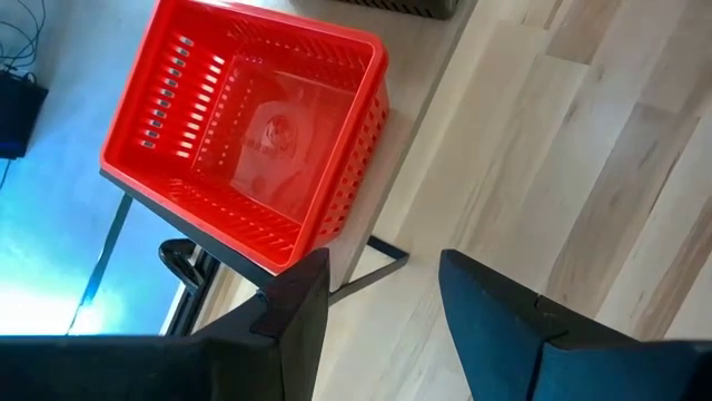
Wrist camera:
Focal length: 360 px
1. Relative to the hand, does the red basket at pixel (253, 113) fall on the left or right?
Left
2. Along the approach axis only, how far from the fingertips to the red basket?
6.3 inches
